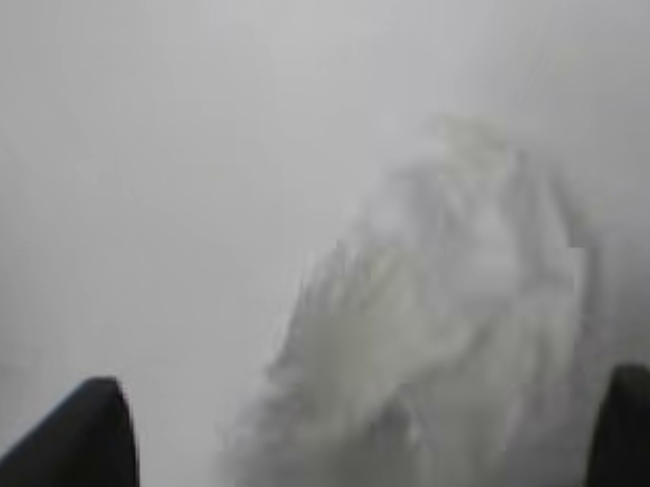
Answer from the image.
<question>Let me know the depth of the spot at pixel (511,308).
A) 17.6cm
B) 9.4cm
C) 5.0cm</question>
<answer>A</answer>
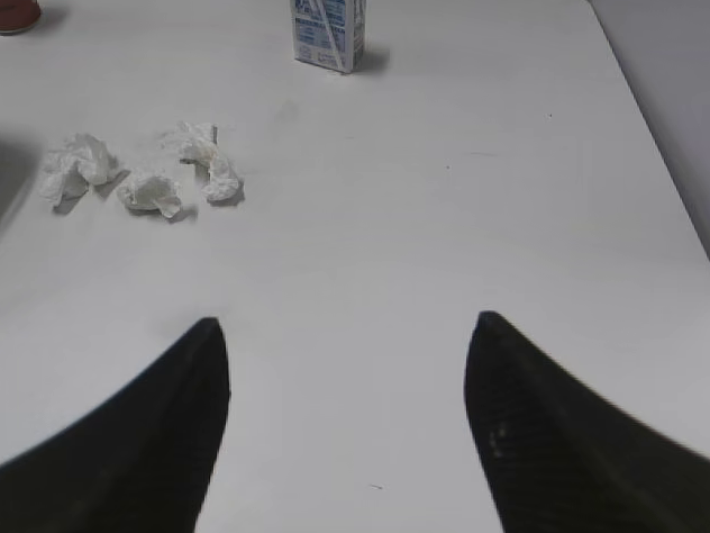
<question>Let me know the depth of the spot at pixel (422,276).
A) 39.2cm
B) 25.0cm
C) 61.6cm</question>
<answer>A</answer>
